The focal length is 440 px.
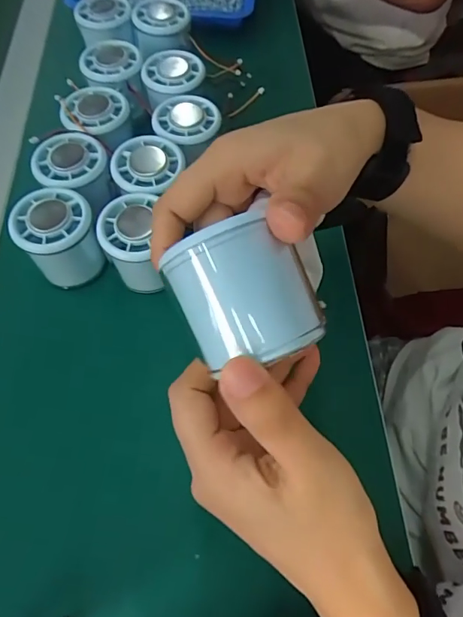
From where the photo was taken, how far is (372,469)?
11.05 inches

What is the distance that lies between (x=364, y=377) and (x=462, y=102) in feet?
1.591

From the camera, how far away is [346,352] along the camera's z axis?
0.341 meters

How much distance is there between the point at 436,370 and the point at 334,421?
16.4 centimetres

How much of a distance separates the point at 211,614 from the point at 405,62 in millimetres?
788

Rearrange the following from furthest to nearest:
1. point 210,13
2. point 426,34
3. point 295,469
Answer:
point 426,34
point 210,13
point 295,469

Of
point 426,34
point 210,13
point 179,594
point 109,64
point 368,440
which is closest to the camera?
point 179,594

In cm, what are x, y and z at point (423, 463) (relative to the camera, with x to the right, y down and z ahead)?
(15.9, 12.9, 36.7)

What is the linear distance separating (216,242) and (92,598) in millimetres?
228

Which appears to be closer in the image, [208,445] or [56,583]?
[208,445]

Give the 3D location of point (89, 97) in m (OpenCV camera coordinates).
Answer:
(-0.121, -0.179, 0.376)

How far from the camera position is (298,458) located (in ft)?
0.539

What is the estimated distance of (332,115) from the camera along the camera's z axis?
0.228 meters

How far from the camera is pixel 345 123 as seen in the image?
8.82 inches

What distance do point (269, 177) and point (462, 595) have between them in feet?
0.878

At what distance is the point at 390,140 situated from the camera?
240 mm

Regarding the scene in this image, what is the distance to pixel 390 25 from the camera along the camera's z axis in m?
0.650

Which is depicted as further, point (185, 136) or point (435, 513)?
point (185, 136)

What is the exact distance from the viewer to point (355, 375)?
330 millimetres

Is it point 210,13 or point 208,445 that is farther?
point 210,13

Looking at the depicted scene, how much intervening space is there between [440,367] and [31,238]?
0.367 metres

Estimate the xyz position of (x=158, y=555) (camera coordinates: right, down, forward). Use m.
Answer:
(-0.045, 0.152, 0.272)

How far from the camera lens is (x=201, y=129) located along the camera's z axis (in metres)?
0.365
